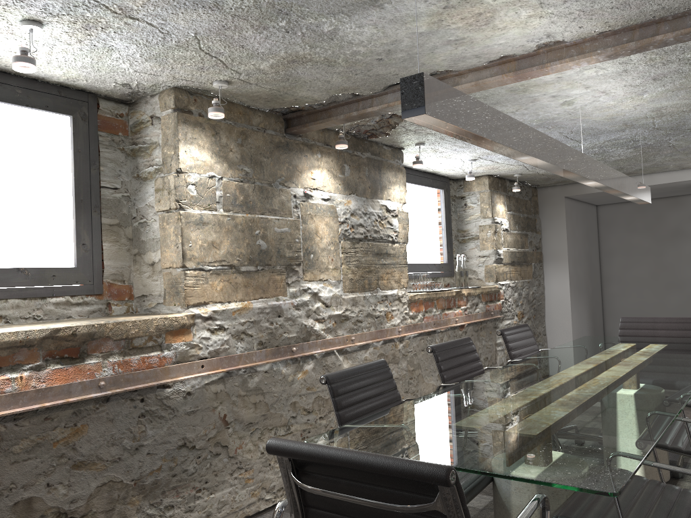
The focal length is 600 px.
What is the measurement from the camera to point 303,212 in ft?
11.5

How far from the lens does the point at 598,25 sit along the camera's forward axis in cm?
234

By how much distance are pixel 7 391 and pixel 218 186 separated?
1339 millimetres

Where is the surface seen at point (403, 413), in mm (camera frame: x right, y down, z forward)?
(210, 556, 2158)

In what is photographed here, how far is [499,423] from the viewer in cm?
194

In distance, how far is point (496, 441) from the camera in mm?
1743

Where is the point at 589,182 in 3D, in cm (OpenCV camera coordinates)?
(121, -38, 298)

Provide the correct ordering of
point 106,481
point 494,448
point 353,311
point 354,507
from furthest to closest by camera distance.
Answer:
point 353,311, point 106,481, point 494,448, point 354,507

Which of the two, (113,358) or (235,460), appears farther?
(235,460)

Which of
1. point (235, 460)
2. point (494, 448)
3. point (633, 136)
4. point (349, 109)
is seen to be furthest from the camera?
point (633, 136)

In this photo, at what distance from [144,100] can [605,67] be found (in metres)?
2.24

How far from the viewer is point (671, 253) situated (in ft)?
23.8

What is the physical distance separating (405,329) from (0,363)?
2.72 meters

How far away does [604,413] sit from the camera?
2025 mm

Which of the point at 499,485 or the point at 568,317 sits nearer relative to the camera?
the point at 499,485

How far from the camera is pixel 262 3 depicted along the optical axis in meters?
2.04

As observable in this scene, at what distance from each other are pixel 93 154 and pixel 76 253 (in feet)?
1.58

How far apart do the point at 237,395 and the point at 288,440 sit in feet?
5.62

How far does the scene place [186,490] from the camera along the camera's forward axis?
108 inches

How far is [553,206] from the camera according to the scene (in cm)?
677

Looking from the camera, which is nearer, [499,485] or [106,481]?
[499,485]

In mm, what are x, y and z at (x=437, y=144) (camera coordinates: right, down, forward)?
(667, -833, 4332)

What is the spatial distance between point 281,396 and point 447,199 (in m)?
3.17
